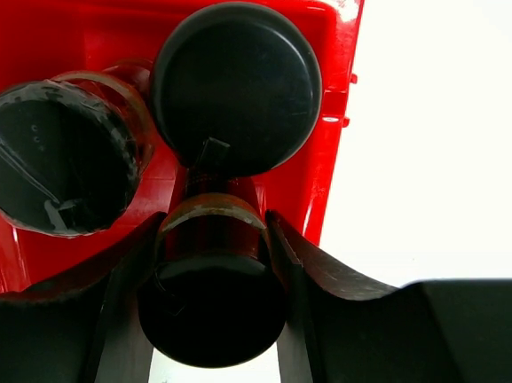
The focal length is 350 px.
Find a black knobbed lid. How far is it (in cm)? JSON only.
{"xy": [53, 163], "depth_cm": 8.4}
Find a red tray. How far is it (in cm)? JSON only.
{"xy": [31, 19], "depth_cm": 11.3}
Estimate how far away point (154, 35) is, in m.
0.17
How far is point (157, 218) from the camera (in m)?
0.13
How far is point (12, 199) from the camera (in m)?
0.09
